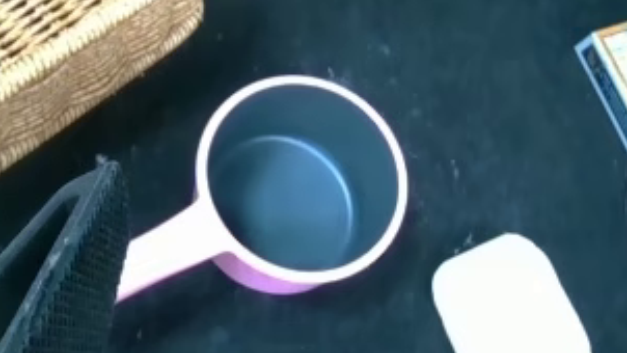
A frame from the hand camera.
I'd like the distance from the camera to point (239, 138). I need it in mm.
308
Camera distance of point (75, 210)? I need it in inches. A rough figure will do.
4
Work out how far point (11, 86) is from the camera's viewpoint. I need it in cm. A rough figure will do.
24
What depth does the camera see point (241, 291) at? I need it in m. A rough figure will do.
0.30
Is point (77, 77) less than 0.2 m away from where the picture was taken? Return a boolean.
false
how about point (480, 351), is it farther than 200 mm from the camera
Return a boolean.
true
